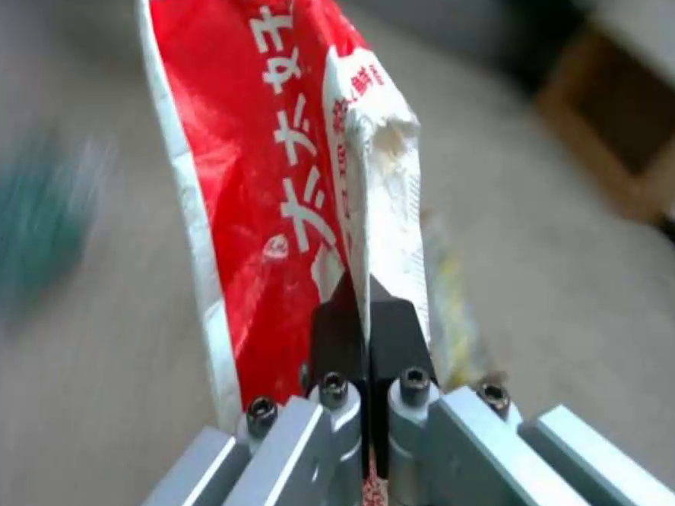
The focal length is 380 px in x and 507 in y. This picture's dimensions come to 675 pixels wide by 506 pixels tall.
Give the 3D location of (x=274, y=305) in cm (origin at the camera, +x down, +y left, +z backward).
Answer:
(1.6, 2.6, -15.5)

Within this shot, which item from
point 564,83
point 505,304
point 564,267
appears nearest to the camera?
point 505,304

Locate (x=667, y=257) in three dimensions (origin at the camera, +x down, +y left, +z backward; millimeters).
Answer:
(9, -969, -1110)

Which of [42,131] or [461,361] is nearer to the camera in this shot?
[42,131]

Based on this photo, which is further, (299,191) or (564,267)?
(564,267)

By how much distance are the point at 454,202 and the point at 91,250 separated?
19.48 inches

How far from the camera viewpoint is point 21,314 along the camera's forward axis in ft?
0.716

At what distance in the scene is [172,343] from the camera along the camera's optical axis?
0.255 metres

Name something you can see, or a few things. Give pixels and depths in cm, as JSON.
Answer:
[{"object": "wrapper", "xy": [270, 172], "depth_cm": 15.6}]

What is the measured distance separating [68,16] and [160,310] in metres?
0.288

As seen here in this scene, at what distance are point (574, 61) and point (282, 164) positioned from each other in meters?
1.408

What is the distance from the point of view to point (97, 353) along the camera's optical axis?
229mm

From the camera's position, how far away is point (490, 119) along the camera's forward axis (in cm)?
95.7

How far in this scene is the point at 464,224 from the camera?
575 millimetres

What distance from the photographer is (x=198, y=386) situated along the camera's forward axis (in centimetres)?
24.9

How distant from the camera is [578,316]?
0.606 meters

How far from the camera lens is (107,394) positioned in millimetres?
219

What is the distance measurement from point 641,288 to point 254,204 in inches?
39.06
